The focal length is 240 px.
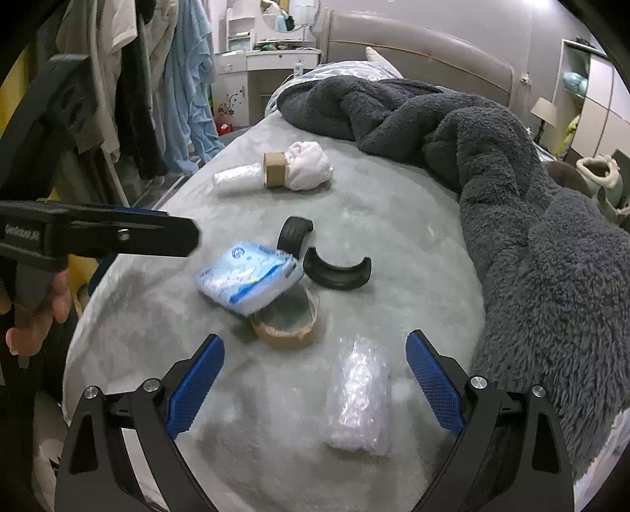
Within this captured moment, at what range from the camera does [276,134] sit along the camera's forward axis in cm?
43.9

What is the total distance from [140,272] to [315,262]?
167mm

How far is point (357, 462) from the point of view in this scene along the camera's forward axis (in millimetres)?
102

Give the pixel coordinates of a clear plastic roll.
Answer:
[360,394]

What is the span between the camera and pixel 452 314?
0.175m

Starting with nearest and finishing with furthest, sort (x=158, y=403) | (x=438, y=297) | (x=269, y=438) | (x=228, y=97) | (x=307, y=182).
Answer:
(x=158, y=403) → (x=269, y=438) → (x=438, y=297) → (x=307, y=182) → (x=228, y=97)

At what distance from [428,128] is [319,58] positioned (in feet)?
4.696

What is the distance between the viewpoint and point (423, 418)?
12.1 centimetres

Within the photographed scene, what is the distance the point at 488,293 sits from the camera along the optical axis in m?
0.176

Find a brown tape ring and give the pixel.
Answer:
(286, 323)

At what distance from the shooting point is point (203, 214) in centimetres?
24.7

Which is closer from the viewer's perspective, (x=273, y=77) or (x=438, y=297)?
(x=438, y=297)

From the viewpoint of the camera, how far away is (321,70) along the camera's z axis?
843 mm

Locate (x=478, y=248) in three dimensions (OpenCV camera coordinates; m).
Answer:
(0.173, -0.018, 0.211)

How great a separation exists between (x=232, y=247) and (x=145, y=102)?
0.699m

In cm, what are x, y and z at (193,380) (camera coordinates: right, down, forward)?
(-4.6, 4.4, 7.6)

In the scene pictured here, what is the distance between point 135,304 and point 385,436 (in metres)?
0.209

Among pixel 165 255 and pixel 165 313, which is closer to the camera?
pixel 165 255

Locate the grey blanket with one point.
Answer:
(551,256)

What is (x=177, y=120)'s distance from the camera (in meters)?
0.893
